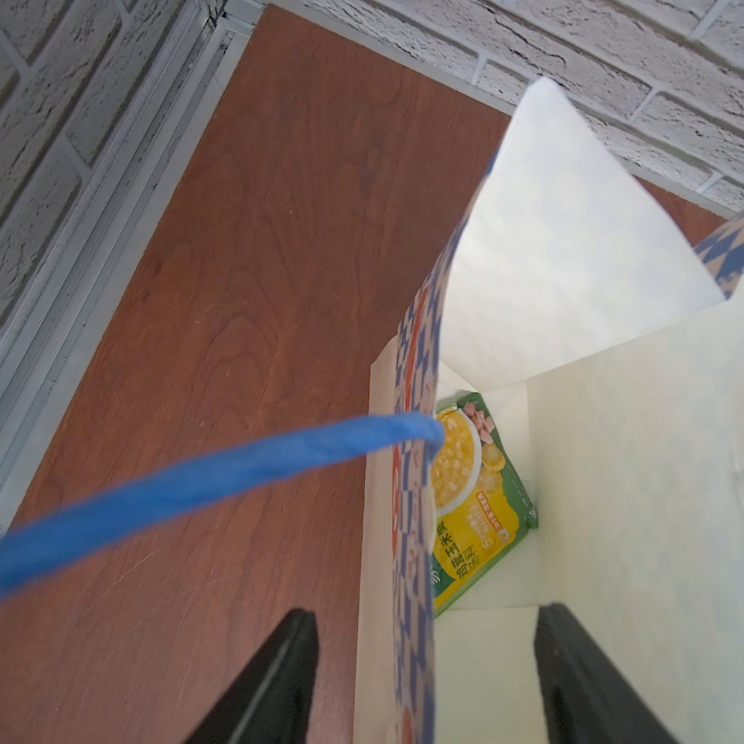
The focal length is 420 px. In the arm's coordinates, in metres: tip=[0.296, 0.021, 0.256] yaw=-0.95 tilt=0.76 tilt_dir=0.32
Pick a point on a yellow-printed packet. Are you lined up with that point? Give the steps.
Yellow-printed packet: at (487, 515)
Going straight down, the gripper lands at: (345, 534)
Error right in the picture: about 0.108 m
Error up in the picture: about 0.012 m
Picture right, in the arm's axes = (cos(yaw), sin(yaw)) = (cos(-0.95), sin(-0.95)) = (0.582, -0.813)
Picture up, in the arm's axes = (-sin(yaw), cos(yaw)) = (0.813, 0.582)
Move = error right * picture right + error up * picture up = 0.108 * (0.582, -0.813) + 0.012 * (0.813, 0.582) = (0.073, -0.081) m
Target = tip + move = (0.296, 0.021) + (0.073, -0.081) = (0.369, -0.060) m
Distance to move = sqrt(0.073^2 + (-0.081)^2) = 0.109 m
Lined up (within 0.02 m)? 0.109 >= 0.02, so no
